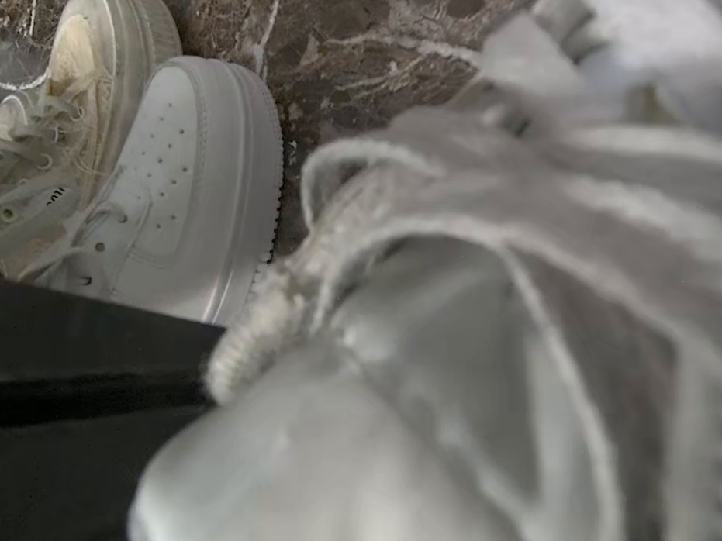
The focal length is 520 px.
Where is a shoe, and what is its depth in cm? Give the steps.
Pixel: (168, 249)
Edges: (118, 162), (268, 260)
Apparent size = sqrt((268 - 118)^2 + (260 - 162)^2) = 179 px
Physical size: about 7.7 cm
Depth = focal length * physical size / apparent size = 520 * 7.7 / 179 = 22.4 cm
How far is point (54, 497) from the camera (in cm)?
6.4
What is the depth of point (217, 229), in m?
0.228
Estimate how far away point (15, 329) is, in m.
0.078
